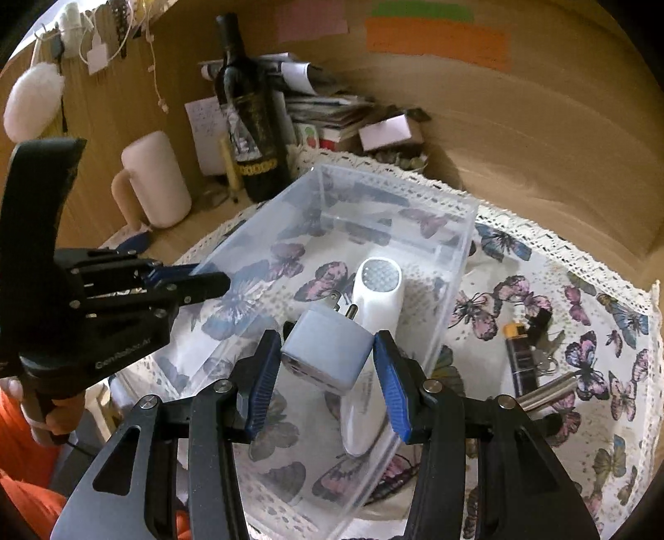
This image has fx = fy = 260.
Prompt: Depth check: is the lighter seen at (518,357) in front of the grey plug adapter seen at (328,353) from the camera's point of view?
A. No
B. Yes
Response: A

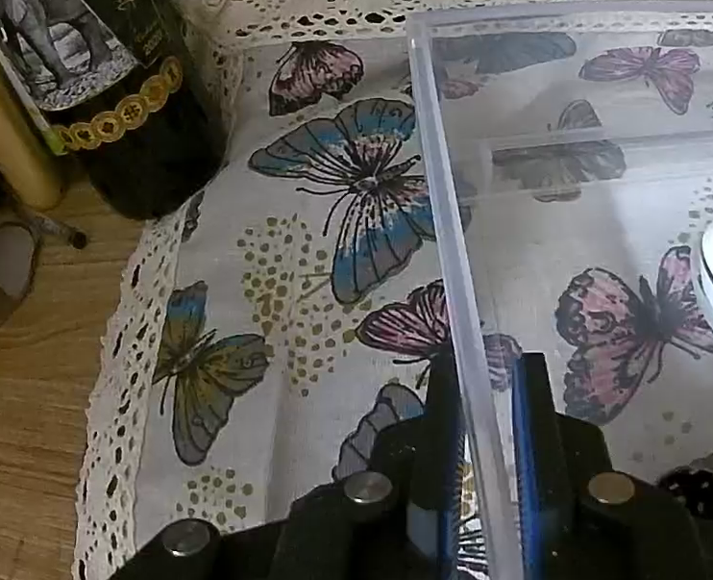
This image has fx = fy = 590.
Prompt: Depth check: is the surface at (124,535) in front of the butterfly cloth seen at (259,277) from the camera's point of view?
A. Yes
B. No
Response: A

